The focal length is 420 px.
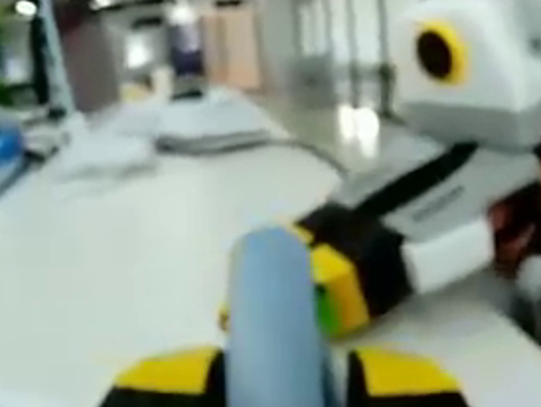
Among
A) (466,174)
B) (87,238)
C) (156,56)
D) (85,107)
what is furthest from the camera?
(156,56)

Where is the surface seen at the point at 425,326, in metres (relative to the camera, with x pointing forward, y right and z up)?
(0.154, 0.060, -0.050)

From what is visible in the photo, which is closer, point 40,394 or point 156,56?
point 40,394

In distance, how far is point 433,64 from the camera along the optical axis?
16.8cm

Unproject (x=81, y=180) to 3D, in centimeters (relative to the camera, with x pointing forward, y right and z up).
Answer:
(40.0, -19.3, 1.9)

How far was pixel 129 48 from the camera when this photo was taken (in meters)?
5.750

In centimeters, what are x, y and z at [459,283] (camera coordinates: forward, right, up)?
(17.8, 8.5, -3.8)

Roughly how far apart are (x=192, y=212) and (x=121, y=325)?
0.440 feet

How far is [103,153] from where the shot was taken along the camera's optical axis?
0.399 metres

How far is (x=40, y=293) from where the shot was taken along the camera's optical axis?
0.649 feet

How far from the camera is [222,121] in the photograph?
0.623 m

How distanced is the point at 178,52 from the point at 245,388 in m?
6.331

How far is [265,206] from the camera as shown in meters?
0.298

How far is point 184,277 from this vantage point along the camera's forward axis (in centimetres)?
21.1

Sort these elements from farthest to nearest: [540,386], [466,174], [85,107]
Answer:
1. [85,107]
2. [466,174]
3. [540,386]

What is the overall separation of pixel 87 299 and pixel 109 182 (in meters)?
0.214

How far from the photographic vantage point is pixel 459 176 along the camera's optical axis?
157 mm

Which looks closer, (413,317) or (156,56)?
(413,317)

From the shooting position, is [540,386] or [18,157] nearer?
[540,386]

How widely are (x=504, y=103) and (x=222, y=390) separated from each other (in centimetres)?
14.3

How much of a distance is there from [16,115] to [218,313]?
437 mm

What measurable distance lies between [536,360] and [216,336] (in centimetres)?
12.2

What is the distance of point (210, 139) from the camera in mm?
493
